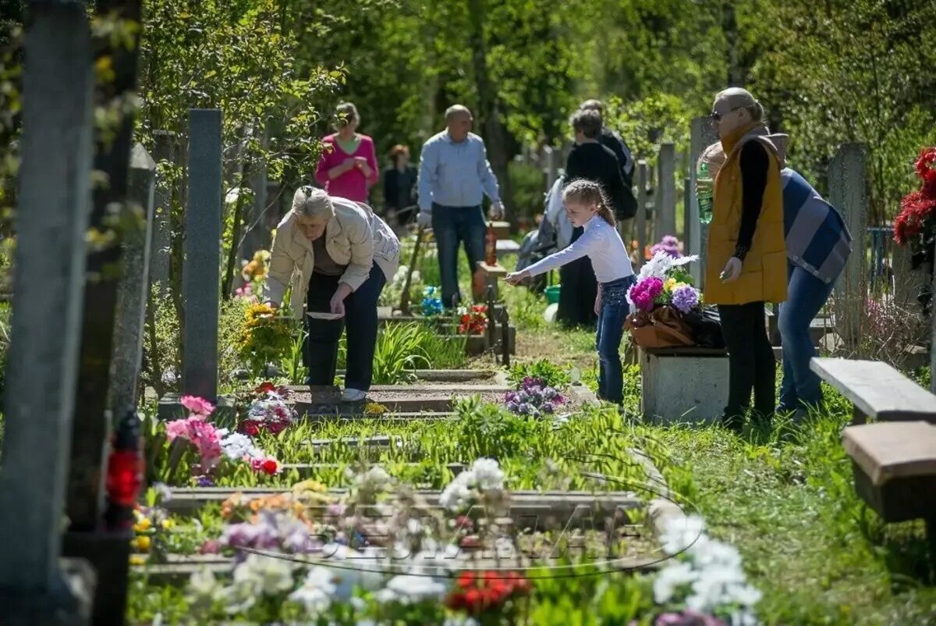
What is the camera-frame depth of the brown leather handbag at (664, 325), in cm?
1754.7
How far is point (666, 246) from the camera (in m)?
23.242
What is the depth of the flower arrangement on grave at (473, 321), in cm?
2462.5
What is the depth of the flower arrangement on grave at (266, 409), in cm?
1576.6
